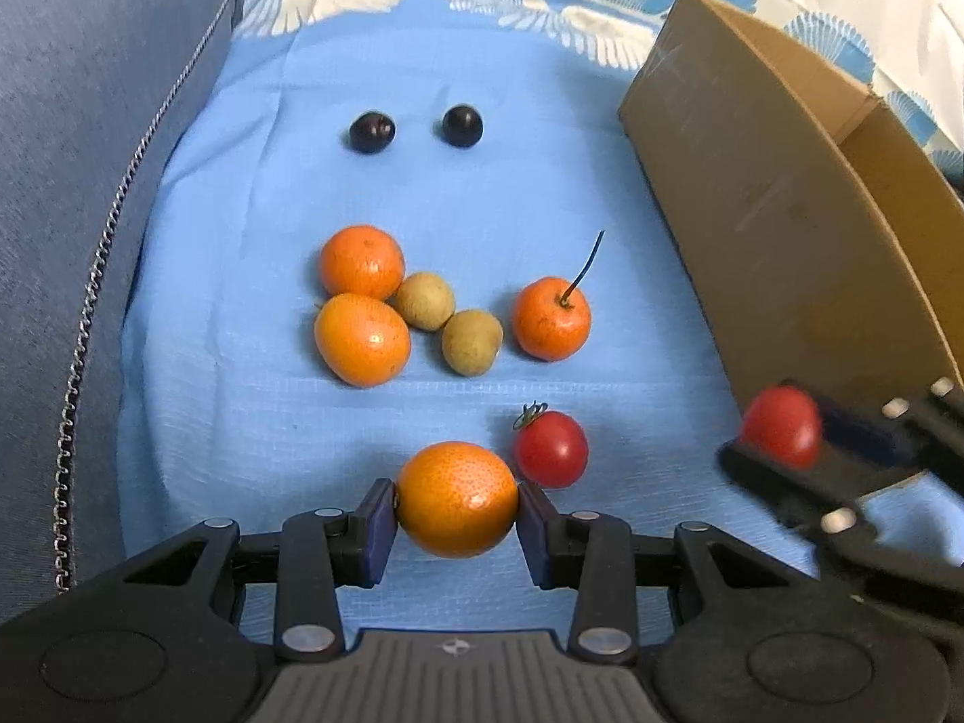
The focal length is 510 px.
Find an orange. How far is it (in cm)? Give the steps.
Location: (456, 490)
Endpoints: (455, 441), (460, 558)
Apparent span = √((460 − 455)² + (558 − 441)²) = 117 px
Actual span ≈ 3.4 cm
Depth = focal length × actual span ÷ apparent span = 510 × 3.4 ÷ 117 = 14.8 cm
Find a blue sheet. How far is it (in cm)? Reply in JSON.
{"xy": [234, 423], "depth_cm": 18.6}
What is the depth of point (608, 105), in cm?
37.1
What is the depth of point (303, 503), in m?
0.185
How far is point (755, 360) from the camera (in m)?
0.244
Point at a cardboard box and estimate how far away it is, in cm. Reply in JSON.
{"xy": [836, 264], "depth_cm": 18.6}
